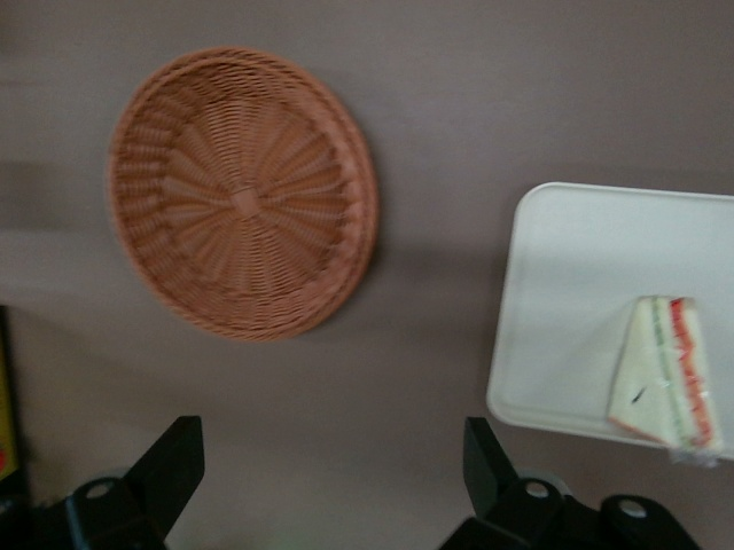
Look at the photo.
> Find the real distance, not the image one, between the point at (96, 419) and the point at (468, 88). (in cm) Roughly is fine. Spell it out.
Sixty-five centimetres
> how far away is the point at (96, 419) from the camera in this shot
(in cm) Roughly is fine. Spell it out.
Sixty-three centimetres
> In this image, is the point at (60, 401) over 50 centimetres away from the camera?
Yes
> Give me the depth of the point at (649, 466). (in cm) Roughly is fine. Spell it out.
Forty-eight centimetres
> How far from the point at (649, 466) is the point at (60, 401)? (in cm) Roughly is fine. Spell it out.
Seventy-six centimetres
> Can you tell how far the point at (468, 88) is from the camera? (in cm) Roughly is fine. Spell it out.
Forty-three centimetres
